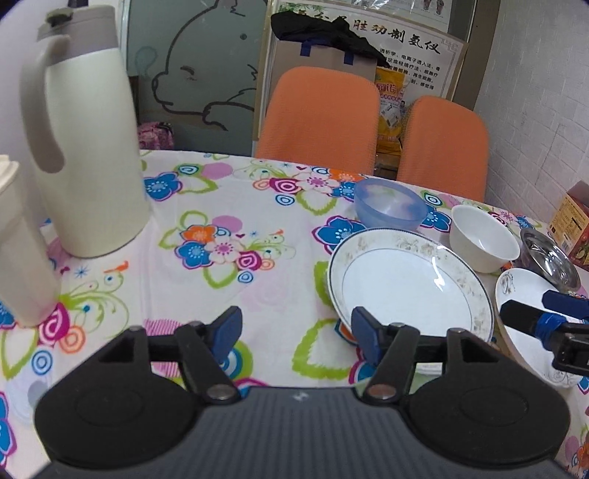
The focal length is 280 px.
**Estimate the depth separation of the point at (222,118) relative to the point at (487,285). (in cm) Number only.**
98.2

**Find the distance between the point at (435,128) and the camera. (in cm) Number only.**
77.9

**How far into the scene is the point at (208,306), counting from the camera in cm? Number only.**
21.8

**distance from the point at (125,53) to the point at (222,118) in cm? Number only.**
73.6

